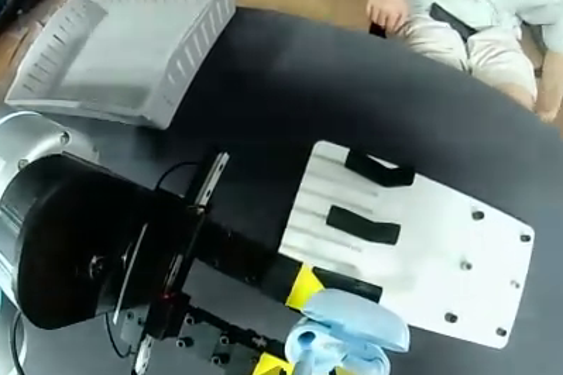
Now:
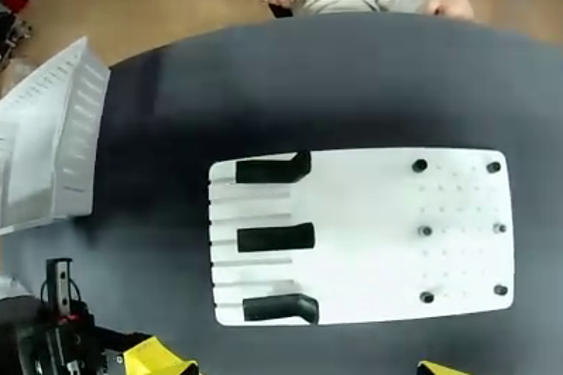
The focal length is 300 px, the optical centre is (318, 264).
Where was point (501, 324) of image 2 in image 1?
[492, 361]
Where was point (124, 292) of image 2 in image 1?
hidden
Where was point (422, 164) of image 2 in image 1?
[480, 215]
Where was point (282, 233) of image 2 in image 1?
[367, 224]
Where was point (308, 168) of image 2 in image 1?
[408, 182]
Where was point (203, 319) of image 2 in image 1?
hidden
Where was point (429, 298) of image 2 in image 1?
[453, 319]
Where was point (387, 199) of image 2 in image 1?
[447, 231]
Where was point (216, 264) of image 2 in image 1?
[290, 227]
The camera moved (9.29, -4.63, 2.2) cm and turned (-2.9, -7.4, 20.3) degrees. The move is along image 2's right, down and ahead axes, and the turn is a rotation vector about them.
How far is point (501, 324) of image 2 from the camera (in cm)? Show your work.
In image 1: (492, 361)
Lens distortion: too large to triangulate
Estimated depth: about 26.4 cm
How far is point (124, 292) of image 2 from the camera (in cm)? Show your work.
In image 1: hidden, so can't triangulate
Estimated depth: about 29.2 cm
